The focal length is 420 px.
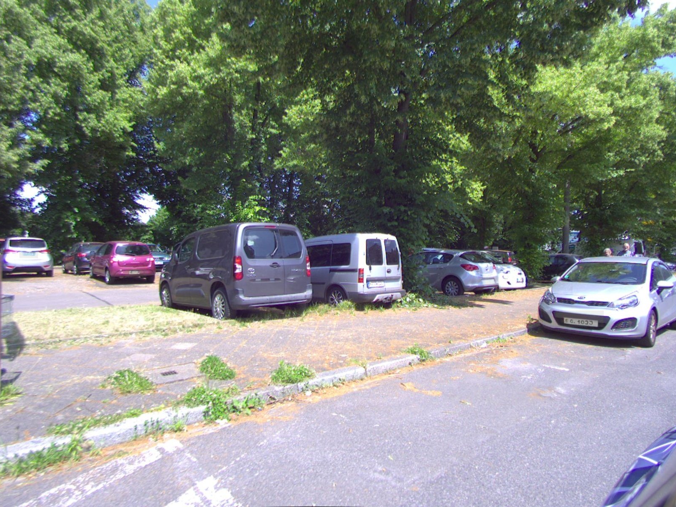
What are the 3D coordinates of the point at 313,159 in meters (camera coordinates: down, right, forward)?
(-2.65, -0.71, 12.21)

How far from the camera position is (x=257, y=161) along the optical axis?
2097cm

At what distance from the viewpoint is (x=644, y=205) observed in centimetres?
2383

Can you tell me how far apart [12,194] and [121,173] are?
32.8ft

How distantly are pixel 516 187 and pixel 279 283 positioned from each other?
1497cm

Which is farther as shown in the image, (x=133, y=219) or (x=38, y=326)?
(x=133, y=219)

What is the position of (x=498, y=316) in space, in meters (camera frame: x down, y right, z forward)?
(1.29, 3.40, 9.13)

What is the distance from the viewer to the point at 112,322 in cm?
665

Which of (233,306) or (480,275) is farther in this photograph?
(480,275)

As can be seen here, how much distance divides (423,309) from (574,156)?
12.7 metres

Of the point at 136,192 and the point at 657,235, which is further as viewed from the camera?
the point at 136,192

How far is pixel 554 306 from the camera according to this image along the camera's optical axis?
763 cm

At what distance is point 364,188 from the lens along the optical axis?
34.8 ft

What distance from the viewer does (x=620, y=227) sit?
2290cm

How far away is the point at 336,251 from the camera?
9422 mm

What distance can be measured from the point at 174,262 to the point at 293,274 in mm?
3140

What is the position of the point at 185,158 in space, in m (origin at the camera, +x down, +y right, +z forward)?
(-4.57, -7.61, 20.48)

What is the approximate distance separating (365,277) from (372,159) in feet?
10.4

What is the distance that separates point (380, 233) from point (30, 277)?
1461 cm

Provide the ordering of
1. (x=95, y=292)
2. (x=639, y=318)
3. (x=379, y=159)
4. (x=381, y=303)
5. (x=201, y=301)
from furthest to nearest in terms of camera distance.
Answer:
(x=95, y=292)
(x=379, y=159)
(x=381, y=303)
(x=201, y=301)
(x=639, y=318)

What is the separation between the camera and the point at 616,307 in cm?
720

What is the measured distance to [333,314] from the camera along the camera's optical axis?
327 inches

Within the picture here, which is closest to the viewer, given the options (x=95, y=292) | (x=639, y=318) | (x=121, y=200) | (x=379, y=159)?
(x=639, y=318)
